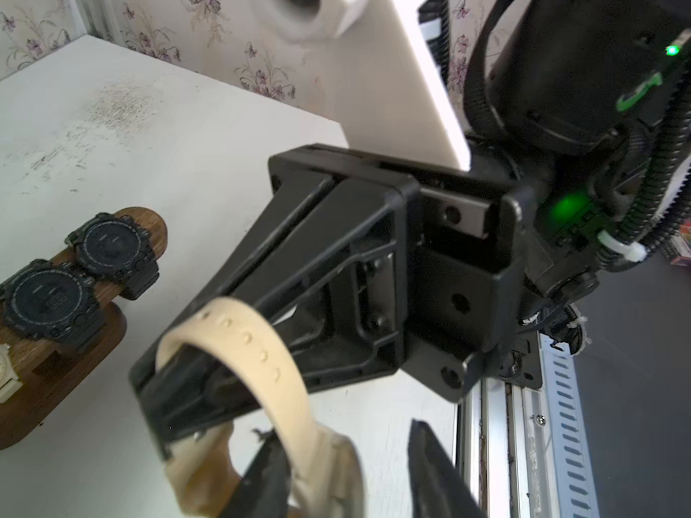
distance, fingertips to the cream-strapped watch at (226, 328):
46 millimeters
